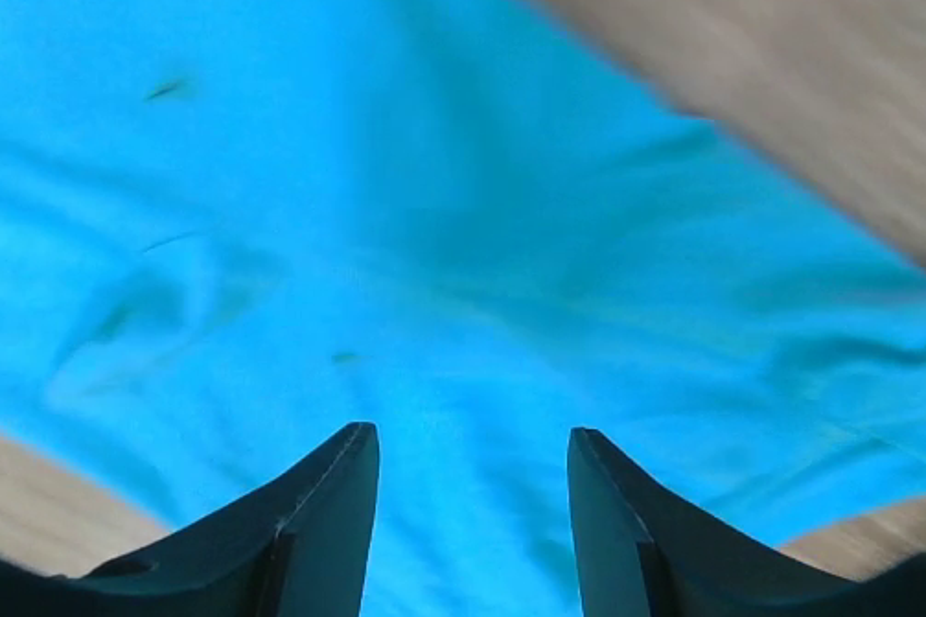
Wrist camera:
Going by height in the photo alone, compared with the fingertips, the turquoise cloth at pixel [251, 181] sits higher.
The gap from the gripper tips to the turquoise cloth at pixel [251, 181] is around 9.4 cm.
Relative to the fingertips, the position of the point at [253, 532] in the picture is lower.
